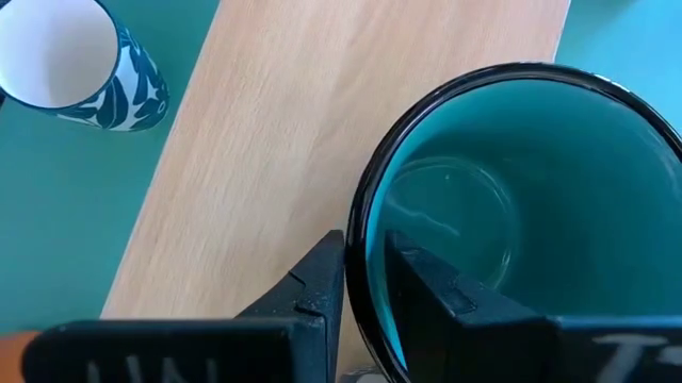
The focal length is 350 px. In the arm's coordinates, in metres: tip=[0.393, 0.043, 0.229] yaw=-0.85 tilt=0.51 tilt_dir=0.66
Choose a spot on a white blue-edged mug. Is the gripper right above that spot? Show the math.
White blue-edged mug: at (79, 70)
Where the gripper would land: (371, 249)
Gap right in the image ~ -0.179 m
Gap up in the image ~ 0.115 m
Image right, in the arm's axes = (cos(yaw), sin(yaw)) = (cos(-0.85), sin(-0.85)) = (0.660, -0.751)
Image up, in the arm's axes = (-sin(yaw), cos(yaw)) = (0.751, 0.660)
Move = gap right * image right + gap up * image up = -0.179 * (0.660, -0.751) + 0.115 * (0.751, 0.660) = (-0.032, 0.210) m
New position = tip + move = (0.393, 0.043) + (-0.032, 0.210) = (0.361, 0.253) m
Distance to move = sqrt((-0.032)**2 + 0.210**2) = 0.212 m
Lined up (within 0.02 m)? 0.212 >= 0.02, so no
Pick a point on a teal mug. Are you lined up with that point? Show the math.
Teal mug: at (522, 175)
Where the gripper would land: (371, 249)
Gap right in the image ~ 0.072 m
Gap up in the image ~ 0.032 m
Image right, in the arm's axes = (cos(yaw), sin(yaw)) = (cos(-0.85), sin(-0.85)) = (0.660, -0.751)
Image up, in the arm's axes = (-sin(yaw), cos(yaw)) = (0.751, 0.660)
Move = gap right * image right + gap up * image up = 0.072 * (0.660, -0.751) + 0.032 * (0.751, 0.660) = (0.072, -0.033) m
New position = tip + move = (0.393, 0.043) + (0.072, -0.033) = (0.465, 0.010) m
Distance to move = sqrt(0.072**2 + (-0.033)**2) = 0.079 m
Lined up (within 0.02 m)? 0.079 >= 0.02, so no
